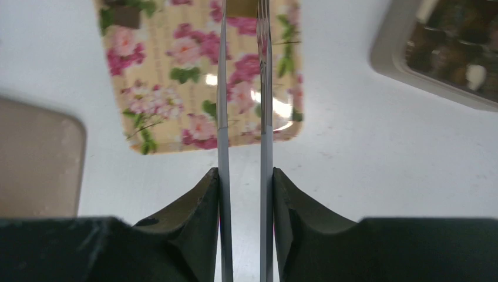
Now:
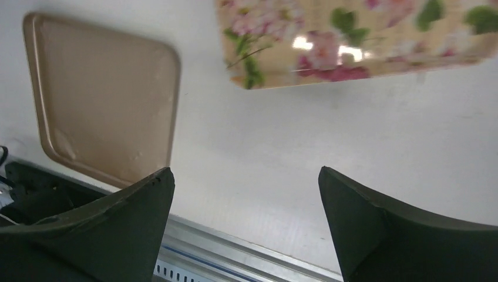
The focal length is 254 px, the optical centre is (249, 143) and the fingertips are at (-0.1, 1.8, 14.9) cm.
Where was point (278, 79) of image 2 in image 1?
[168, 146]
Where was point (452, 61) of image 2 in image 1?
[277, 137]
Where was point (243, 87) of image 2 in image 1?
[140, 153]
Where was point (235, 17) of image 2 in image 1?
[132, 101]
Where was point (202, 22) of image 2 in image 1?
[105, 102]
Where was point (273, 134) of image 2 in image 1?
[168, 186]
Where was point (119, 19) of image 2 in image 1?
[23, 93]
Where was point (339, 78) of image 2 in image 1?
[210, 147]
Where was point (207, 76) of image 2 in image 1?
[110, 143]
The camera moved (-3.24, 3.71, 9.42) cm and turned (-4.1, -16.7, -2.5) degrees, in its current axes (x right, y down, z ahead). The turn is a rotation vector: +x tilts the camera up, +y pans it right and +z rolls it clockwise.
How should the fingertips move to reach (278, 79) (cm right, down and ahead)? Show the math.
Match in image 1: (168, 146)
Lens distortion: small
With the camera's turn undone = (168, 146) rotated by (4.1, 16.7, 2.5) degrees = (245, 126)
Disparity in y = 126 - 79 = 47 px
Pixels from centre = 126 - 143 = -17 px
Depth = (focal length * move down - pixels from centre * move ahead) / disparity = (254 * 3.71 - (-17) * 9.42) / 47 = (942.34 - (-160.14)) / 47 = 1102.48 / 47 = 23.5 cm
Right of the camera = (x - centre x) * depth / focal length = (278 - 249) * 23.5 / 254 = 2.7 cm
Down from the camera = (y - centre y) * depth / focal length = (79 - 143) * 23.5 / 254 = -5.9 cm
Offset = (right, down, depth) - fingertips = (2.7, -5.9, 23.5) - (-0.1, 1.8, 14.9) = (2.8, -7.7, 8.6) cm
Between the fingers? no
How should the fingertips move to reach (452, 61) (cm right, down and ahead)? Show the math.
Match in image 1: (277, 137)
Lens distortion: small
With the camera's turn undone = (277, 137) rotated by (4.1, 16.7, 2.5) degrees = (358, 120)
Disparity in x = 358 - 452 = -94 px
Pixels from centre = 358 - 249 = 109 px
Depth = (focal length * move right - pixels from centre * move ahead) / disparity = (254 * (-3.24) - 109 * 9.42) / (-94) = (-822.96 - 1026.78) / (-94) = -1849.74 / (-94) = 19.7 cm
Right of the camera: about 16.0 cm
Down from the camera: about -6.4 cm
Offset = (right, down, depth) - fingertips = (16.0, -6.4, 19.7) - (-0.1, 1.8, 14.9) = (16.1, -8.2, 4.8) cm
Between the fingers? no
